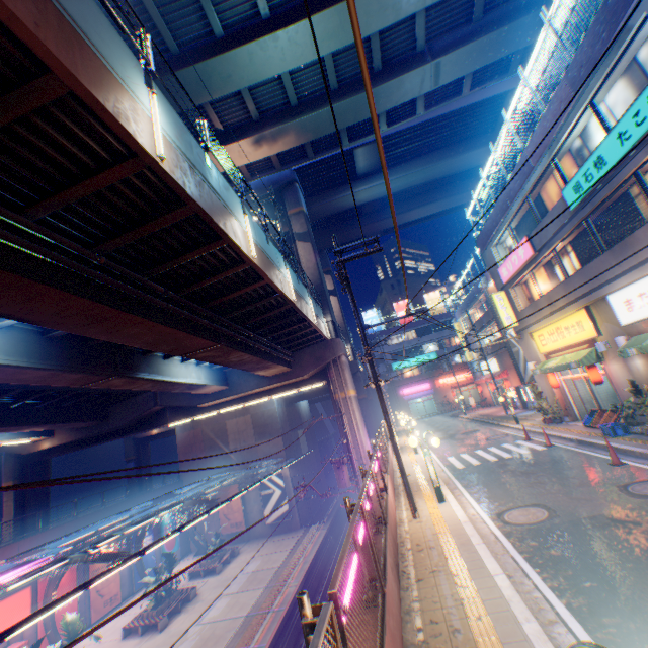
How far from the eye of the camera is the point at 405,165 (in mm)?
32719

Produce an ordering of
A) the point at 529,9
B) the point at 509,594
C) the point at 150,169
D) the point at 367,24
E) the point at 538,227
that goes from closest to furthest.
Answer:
the point at 509,594, the point at 150,169, the point at 538,227, the point at 367,24, the point at 529,9

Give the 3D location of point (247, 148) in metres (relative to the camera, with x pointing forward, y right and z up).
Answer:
(23.44, -5.53, 12.71)

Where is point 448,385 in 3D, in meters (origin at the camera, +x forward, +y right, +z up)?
(53.94, 20.65, -10.20)

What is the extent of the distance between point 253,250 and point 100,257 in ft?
15.0

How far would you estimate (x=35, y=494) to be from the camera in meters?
29.6

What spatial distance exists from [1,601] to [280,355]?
67.3 feet

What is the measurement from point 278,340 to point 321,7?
1849cm

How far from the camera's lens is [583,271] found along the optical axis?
13.5m

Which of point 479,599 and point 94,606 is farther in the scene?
point 94,606

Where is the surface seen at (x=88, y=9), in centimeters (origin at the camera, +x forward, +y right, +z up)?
(583, -424, 566)

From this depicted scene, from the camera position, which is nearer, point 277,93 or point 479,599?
point 479,599

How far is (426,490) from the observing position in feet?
40.3

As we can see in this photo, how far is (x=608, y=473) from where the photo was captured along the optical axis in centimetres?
1002

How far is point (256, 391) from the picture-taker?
26969 millimetres

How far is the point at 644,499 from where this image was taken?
782cm

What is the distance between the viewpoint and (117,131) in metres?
5.96

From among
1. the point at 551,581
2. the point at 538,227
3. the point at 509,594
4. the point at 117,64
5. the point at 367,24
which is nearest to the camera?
the point at 509,594

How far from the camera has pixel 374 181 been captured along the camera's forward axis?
3297cm

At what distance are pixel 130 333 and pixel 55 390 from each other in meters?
14.6

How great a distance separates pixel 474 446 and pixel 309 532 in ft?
63.8

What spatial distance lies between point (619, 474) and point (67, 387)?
28141mm
